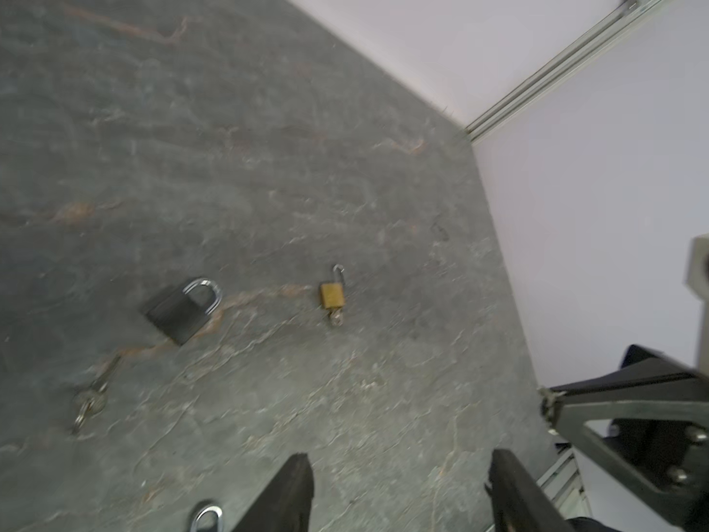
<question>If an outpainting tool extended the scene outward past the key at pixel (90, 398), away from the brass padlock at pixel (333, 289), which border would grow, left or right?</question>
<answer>Left</answer>
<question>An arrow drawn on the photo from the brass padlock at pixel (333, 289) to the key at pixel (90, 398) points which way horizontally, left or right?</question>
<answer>Left</answer>
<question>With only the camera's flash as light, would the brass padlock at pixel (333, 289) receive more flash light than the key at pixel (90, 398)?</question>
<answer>No</answer>
